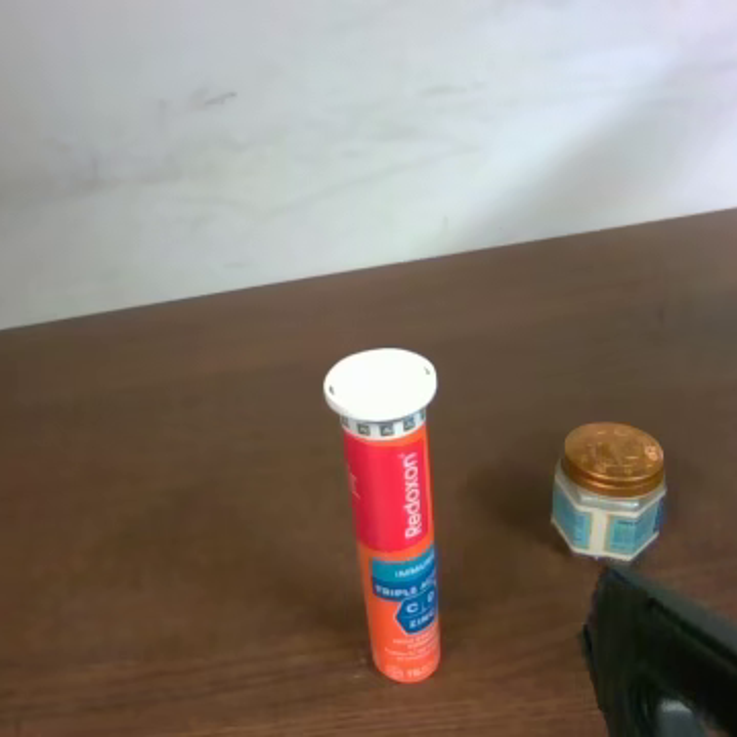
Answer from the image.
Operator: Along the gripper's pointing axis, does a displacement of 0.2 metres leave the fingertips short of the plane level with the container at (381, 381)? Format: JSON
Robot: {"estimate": false}
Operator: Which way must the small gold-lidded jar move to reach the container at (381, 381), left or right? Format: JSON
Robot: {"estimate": "left"}
